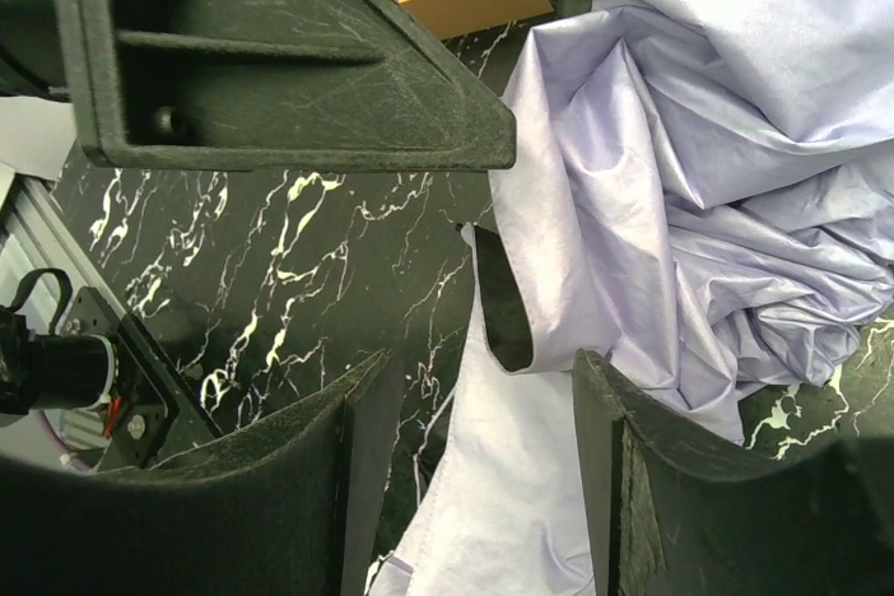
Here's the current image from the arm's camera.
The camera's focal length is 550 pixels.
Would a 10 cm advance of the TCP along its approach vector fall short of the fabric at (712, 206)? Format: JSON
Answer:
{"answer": false}
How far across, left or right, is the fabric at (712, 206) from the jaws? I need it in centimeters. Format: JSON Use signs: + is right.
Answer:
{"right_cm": 7.6}
